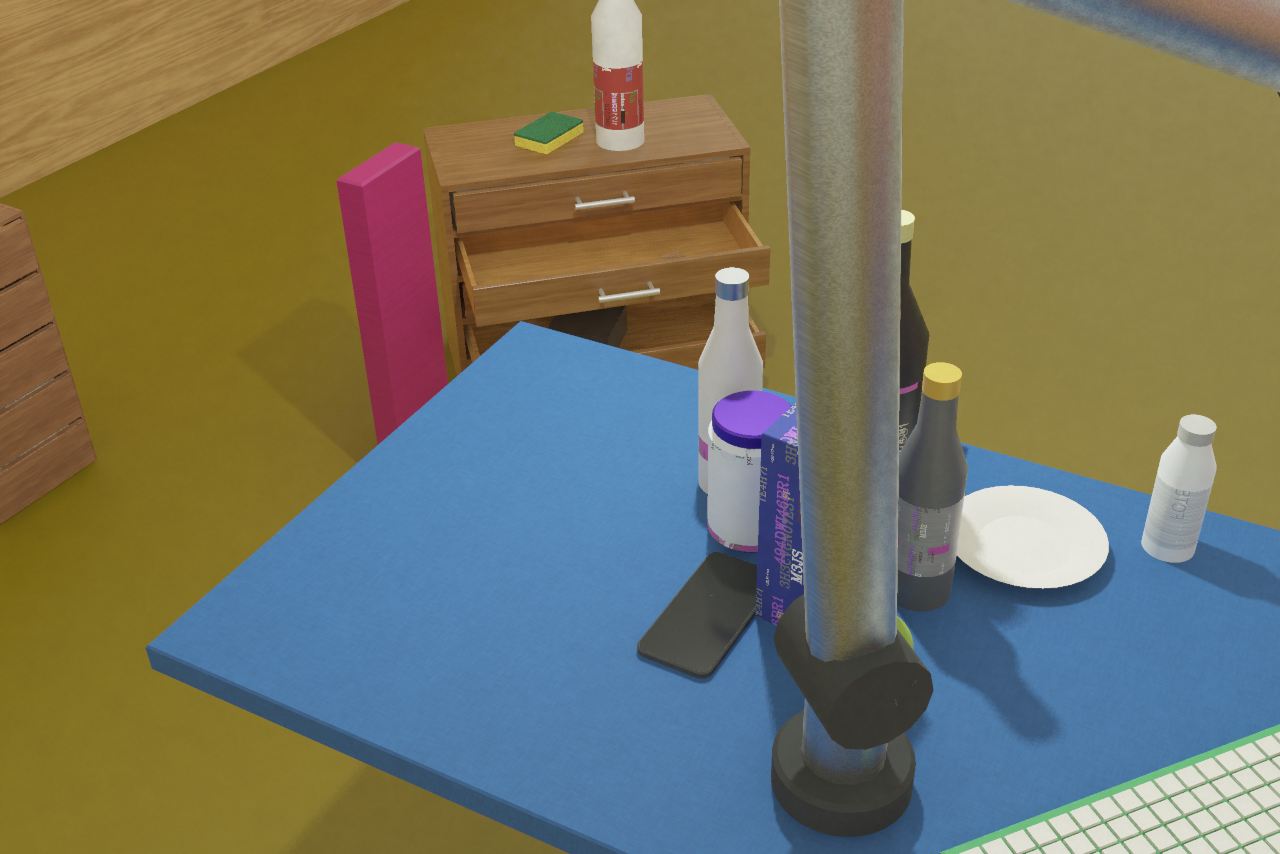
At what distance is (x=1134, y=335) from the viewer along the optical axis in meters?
2.929

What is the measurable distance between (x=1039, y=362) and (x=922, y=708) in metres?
1.949

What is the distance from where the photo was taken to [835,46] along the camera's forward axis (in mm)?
730

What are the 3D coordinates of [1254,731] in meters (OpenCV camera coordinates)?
(0.488, 0.242, 1.151)

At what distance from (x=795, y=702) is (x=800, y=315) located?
449 mm

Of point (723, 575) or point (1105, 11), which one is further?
point (723, 575)

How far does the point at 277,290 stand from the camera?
315.1cm

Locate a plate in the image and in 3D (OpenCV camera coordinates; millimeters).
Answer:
(1030,537), at (362, 102, 1344)

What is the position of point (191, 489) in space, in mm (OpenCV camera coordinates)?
(-798, 111, 2579)

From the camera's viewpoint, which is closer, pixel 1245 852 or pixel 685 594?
pixel 1245 852

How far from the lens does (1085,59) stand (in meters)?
4.129

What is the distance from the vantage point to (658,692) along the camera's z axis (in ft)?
3.934

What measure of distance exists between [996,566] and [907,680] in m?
0.335

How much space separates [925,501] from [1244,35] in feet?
1.591

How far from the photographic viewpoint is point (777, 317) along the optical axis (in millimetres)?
3015

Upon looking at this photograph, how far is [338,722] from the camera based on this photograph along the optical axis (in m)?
1.179

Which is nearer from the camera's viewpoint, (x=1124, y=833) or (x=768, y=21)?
(x=1124, y=833)

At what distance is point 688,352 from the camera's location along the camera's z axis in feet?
8.562
